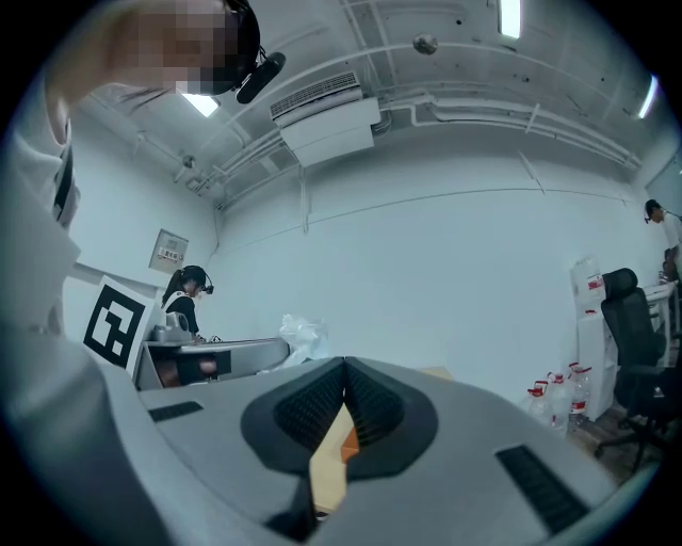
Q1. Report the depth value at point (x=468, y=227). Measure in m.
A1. 1.088 m

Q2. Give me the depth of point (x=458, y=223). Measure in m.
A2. 1.125 m

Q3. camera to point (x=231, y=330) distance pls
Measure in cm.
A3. 163.7 cm

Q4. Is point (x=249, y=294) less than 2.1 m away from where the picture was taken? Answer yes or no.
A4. yes

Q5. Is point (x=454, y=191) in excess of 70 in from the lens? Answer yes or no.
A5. no

